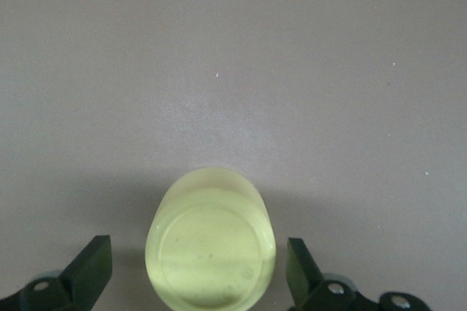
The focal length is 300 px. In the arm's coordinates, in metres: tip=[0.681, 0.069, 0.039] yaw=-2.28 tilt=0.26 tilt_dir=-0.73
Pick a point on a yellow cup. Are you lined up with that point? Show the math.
Yellow cup: at (212, 247)
Going straight down, the gripper lands at: (201, 245)
Error right in the image ≈ 0.007 m
Error up in the image ≈ 0.007 m
Image right, in the arm's axes = (cos(yaw), sin(yaw)) = (cos(-2.28), sin(-2.28)) = (-0.651, -0.759)
Image up, in the arm's axes = (-sin(yaw), cos(yaw)) = (0.759, -0.651)
Move = error right * image right + error up * image up = 0.007 * (-0.651, -0.759) + 0.007 * (0.759, -0.651) = (0.001, -0.010) m
New position = tip + move = (0.681, 0.069) + (0.001, -0.010) = (0.682, 0.059) m
Distance to move = sqrt(0.001^2 + (-0.010)^2) = 0.010 m
Lined up (within 0.02 m)? 0.010 < 0.02, so yes
